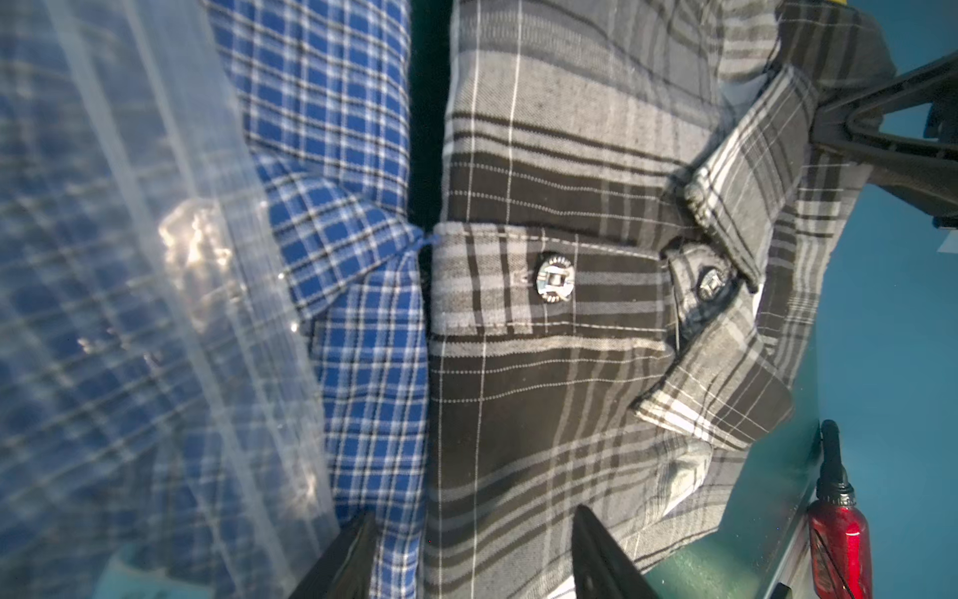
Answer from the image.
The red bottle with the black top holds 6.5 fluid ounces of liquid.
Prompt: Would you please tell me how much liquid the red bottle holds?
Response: The red bottle holds 6.5 fluid ounces of liquid.

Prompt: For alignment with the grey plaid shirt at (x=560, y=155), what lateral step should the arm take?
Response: right: 2.4 centimetres

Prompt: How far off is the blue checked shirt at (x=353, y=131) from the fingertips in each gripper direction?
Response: left: 2.9 centimetres, up: 8.6 centimetres, forward: 2.6 centimetres

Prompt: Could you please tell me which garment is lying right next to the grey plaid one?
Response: A blue checked garment is lying right next to the grey plaid one.

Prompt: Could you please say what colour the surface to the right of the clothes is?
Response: Blue-green

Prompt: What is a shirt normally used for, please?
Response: A shirt is normally worn to cover the upper body.

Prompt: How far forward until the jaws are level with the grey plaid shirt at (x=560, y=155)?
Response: around 4.2 centimetres

